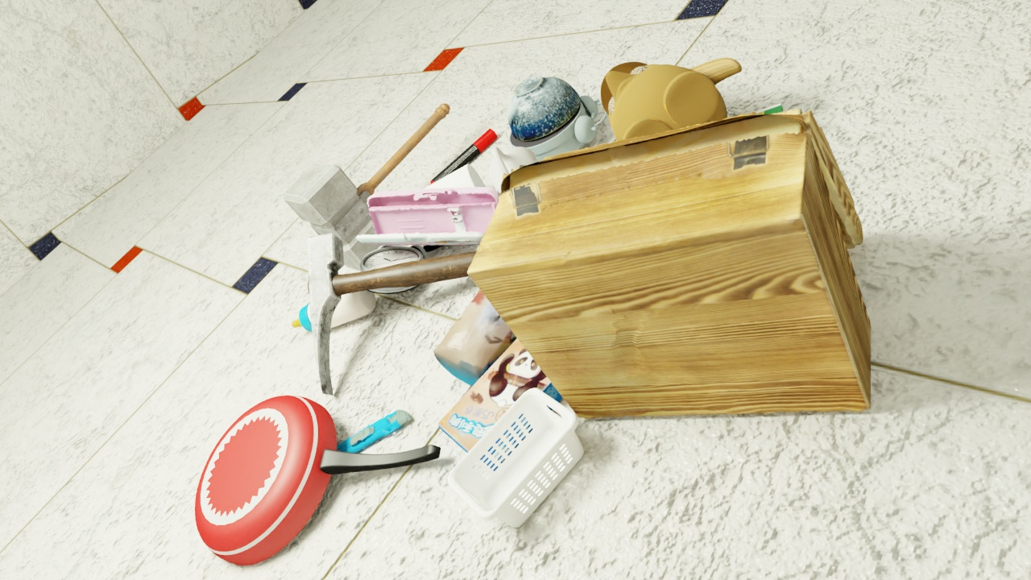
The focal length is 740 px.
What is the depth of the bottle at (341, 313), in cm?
110.9
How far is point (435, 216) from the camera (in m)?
1.005
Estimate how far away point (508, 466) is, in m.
0.694
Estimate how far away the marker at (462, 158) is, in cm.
126.5
